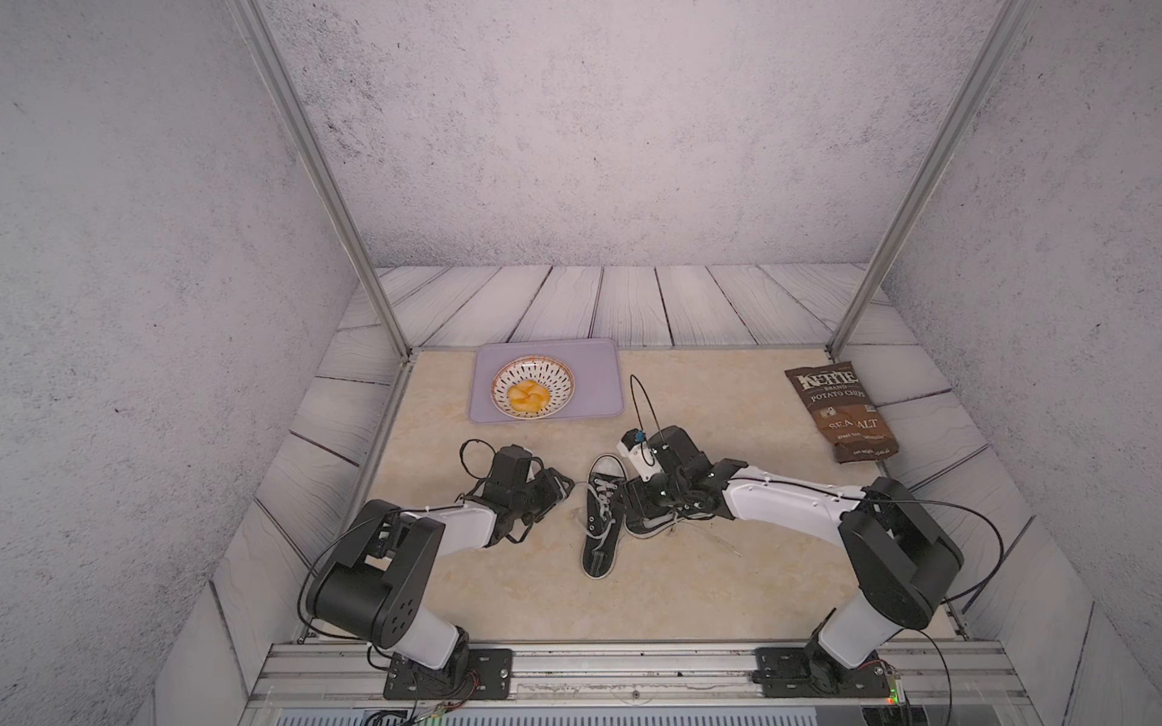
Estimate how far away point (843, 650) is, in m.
0.613
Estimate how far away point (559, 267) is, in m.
1.078
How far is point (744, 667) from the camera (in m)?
0.758
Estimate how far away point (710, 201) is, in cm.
96.1
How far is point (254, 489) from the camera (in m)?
0.728
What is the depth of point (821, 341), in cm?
125.6
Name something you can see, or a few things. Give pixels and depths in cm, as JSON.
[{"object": "yellow bread roll", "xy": [526, 396], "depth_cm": 108.2}, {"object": "aluminium front rail", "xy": [541, 673], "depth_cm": 75.7}, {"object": "brown potato chips bag", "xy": [857, 434], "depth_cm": 102.1}, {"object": "lavender tray", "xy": [557, 377], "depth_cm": 115.2}, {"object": "patterned ceramic bowl", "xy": [526, 386], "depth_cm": 110.6}]
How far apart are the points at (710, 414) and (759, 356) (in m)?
0.248
